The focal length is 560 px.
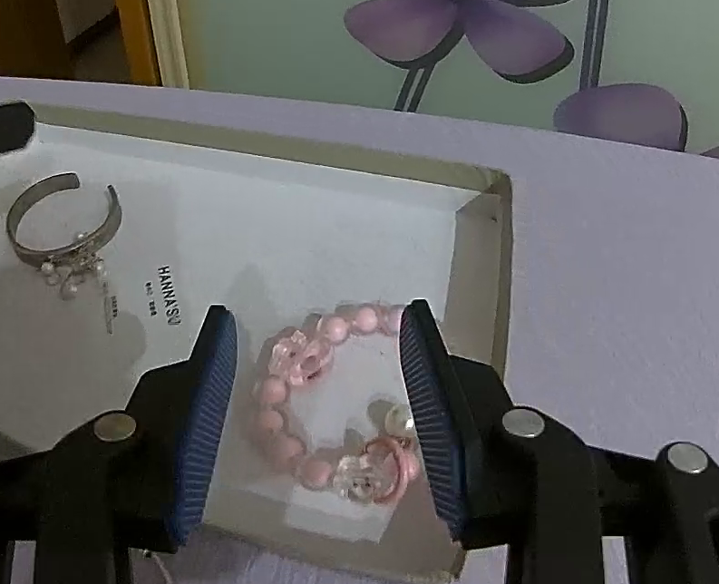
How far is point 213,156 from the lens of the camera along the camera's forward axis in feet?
0.952

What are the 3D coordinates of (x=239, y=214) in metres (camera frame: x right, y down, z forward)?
(-0.060, -0.038, 0.273)

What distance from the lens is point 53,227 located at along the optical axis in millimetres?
263

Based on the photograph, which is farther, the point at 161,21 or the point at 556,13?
the point at 161,21

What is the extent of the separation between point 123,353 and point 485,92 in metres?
0.582

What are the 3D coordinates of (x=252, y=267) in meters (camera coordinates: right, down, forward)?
(-0.048, -0.011, 0.251)

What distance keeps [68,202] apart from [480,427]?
269mm

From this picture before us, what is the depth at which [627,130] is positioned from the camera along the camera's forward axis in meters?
0.658

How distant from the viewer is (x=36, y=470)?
72 mm

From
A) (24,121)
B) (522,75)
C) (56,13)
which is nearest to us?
(24,121)

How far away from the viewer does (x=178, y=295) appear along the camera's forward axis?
0.239 m

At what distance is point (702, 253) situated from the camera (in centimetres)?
26.1

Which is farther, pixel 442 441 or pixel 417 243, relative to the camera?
pixel 417 243

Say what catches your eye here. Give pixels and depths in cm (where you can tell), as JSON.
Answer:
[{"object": "tray wall", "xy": [489, 261], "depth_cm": 25.2}, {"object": "pink bead bracelet", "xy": [321, 406]}]

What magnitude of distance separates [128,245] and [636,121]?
25.42 inches

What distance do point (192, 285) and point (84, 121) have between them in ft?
0.471

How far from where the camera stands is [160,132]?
29.1cm

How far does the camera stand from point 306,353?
21.6cm
